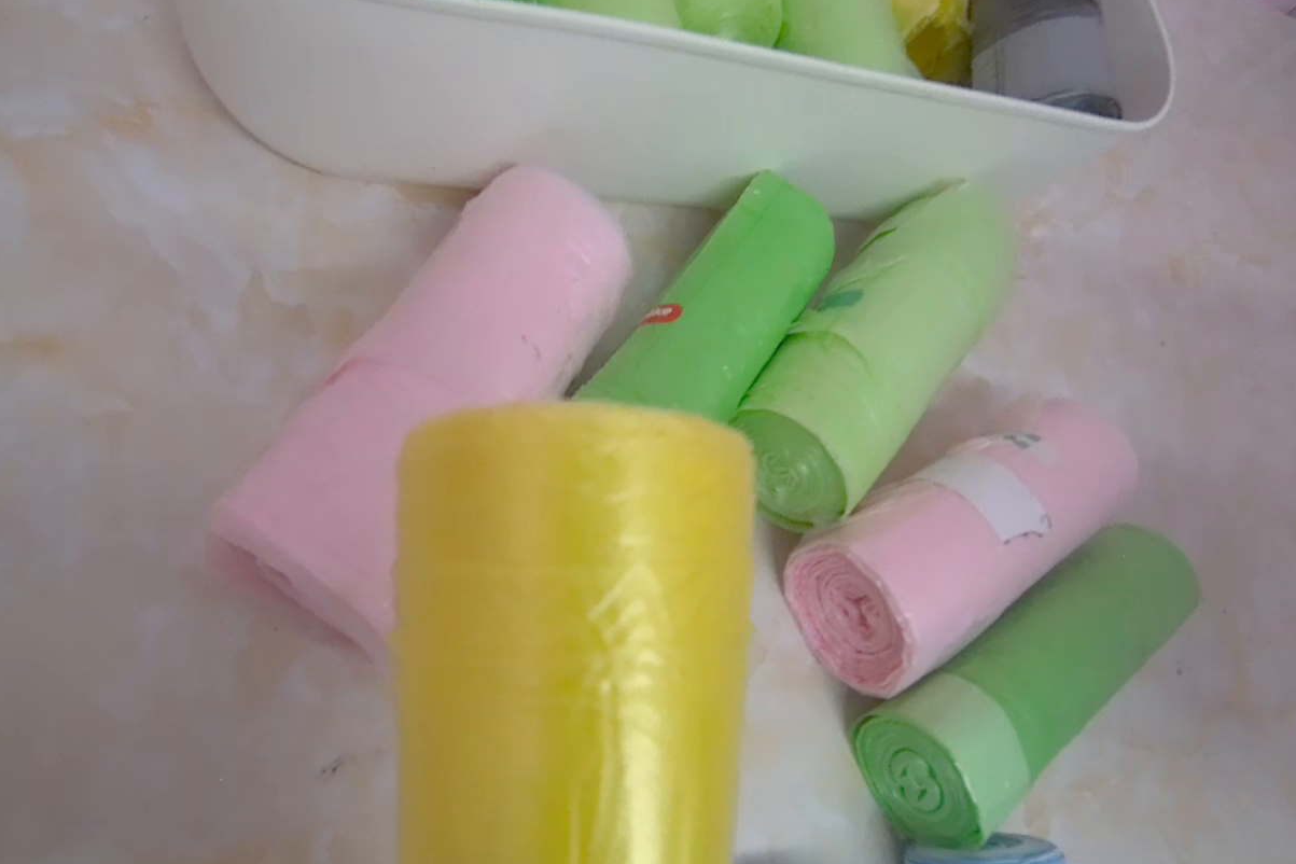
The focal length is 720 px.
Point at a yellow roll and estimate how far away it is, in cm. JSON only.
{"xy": [570, 656], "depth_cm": 6.3}
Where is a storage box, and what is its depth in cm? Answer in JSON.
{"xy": [556, 97], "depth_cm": 20.2}
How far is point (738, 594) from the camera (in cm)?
7.0
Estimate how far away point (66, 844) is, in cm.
16.5
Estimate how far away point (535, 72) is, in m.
0.192
